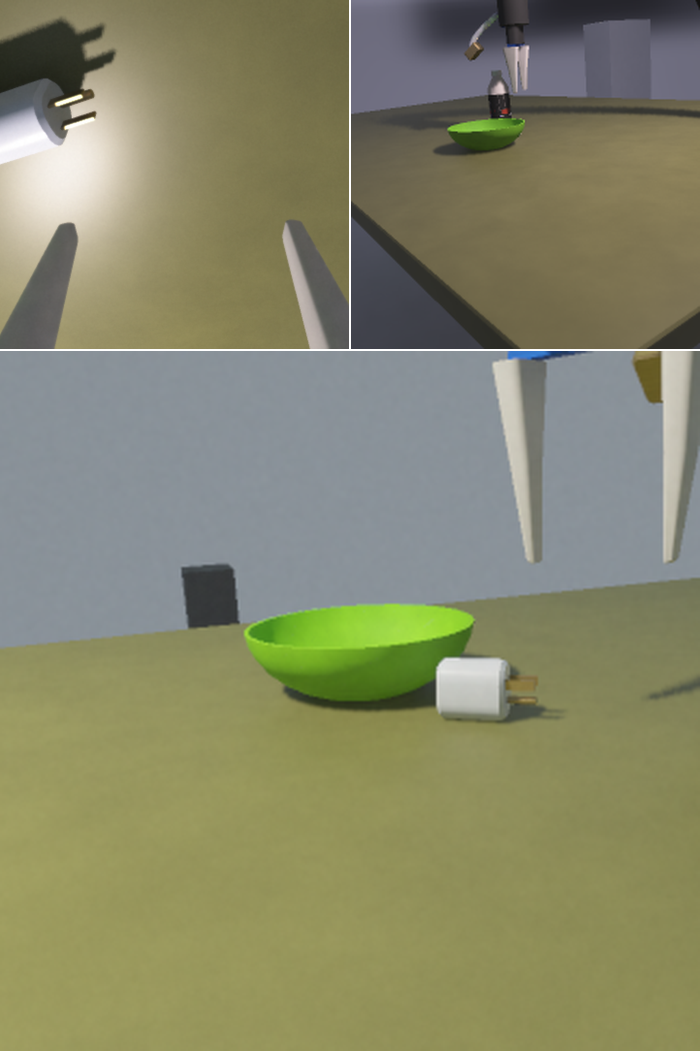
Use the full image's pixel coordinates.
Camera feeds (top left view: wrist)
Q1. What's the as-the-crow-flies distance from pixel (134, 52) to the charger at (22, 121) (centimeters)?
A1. 6.4

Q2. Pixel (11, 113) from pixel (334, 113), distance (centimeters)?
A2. 16.9

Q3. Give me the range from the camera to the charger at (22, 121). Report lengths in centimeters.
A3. 18.3

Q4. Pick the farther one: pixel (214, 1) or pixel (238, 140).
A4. pixel (238, 140)

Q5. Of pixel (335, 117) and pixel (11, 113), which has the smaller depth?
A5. pixel (11, 113)

